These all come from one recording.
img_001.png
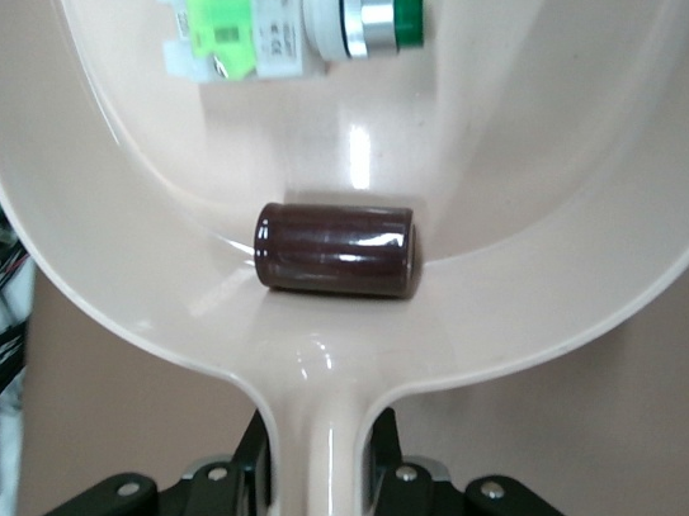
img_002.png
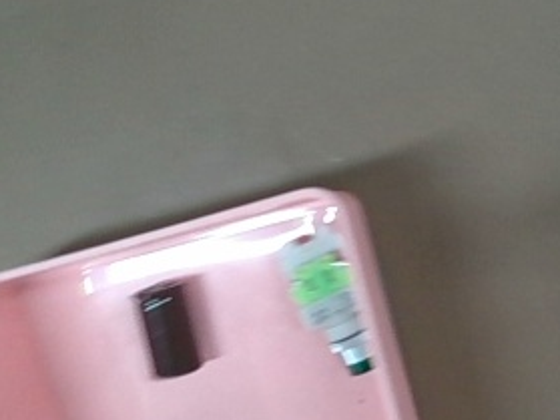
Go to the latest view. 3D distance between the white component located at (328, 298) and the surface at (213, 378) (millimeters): 99
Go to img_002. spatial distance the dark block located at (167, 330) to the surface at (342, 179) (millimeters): 132
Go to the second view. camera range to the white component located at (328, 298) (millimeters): 417
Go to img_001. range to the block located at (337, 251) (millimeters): 172
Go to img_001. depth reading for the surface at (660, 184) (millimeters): 141
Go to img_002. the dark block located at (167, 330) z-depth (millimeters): 452
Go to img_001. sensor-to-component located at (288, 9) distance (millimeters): 159
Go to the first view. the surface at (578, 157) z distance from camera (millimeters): 165
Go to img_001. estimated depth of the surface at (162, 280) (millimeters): 165
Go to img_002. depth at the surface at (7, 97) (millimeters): 478
